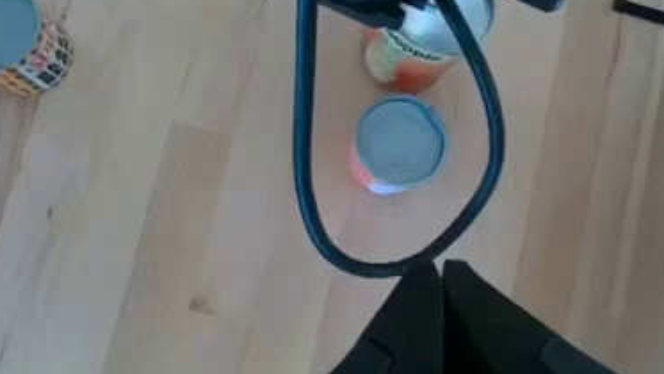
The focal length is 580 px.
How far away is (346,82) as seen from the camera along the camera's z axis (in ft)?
1.475

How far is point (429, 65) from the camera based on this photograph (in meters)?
0.383

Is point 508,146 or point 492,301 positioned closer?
point 492,301

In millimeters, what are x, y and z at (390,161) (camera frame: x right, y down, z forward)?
(41, -18, 392)

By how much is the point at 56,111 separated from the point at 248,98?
140 millimetres

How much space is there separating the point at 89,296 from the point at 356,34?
0.920ft

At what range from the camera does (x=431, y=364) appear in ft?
0.214

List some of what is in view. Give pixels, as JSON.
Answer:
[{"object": "cable", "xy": [394, 268]}]

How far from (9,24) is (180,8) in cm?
11.7

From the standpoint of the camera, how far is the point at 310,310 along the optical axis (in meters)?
0.427

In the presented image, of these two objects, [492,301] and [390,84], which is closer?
[492,301]

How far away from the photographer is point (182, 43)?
0.444m

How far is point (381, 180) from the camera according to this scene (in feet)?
1.273

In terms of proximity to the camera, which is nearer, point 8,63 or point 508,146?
point 8,63

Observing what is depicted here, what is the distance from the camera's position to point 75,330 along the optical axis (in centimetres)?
41.4

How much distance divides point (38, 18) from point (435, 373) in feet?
1.313

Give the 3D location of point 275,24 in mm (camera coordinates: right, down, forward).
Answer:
(-44, -127, 451)

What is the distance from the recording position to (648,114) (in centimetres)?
46.3
